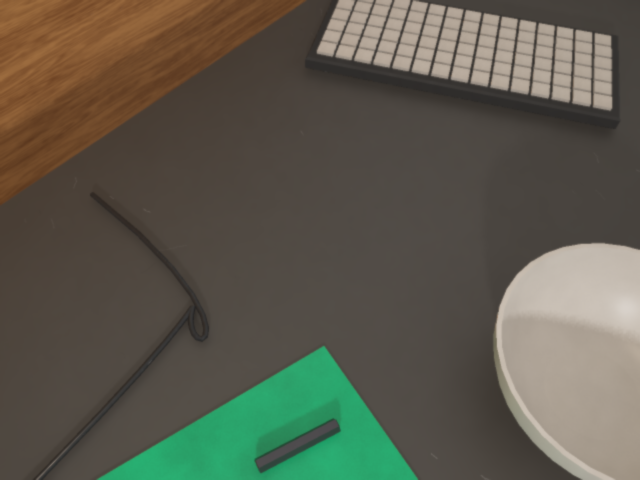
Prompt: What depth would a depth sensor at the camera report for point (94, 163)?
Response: 52.5 centimeters, roughly.

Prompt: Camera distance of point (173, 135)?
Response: I'd estimate 54.6 centimeters.

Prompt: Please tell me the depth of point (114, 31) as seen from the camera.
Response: 71.9 centimeters.

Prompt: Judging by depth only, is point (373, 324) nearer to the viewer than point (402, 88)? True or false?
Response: true

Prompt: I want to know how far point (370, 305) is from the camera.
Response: 45.1 centimeters or so.

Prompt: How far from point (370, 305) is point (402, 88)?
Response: Estimated: 24.5 centimeters.

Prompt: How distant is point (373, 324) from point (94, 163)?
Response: That's roughly 28.1 centimeters.

